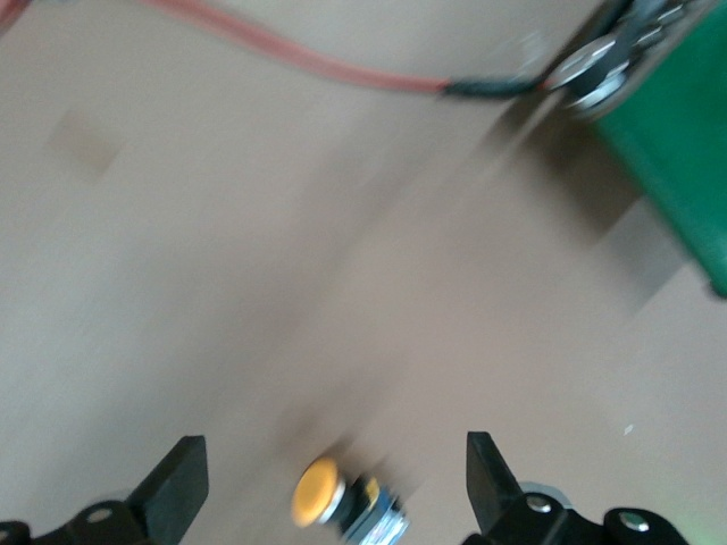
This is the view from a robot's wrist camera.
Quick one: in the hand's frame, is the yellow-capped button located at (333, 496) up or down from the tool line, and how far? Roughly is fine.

Down 4 in

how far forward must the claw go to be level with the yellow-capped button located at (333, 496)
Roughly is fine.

5 in

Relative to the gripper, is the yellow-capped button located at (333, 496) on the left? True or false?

True

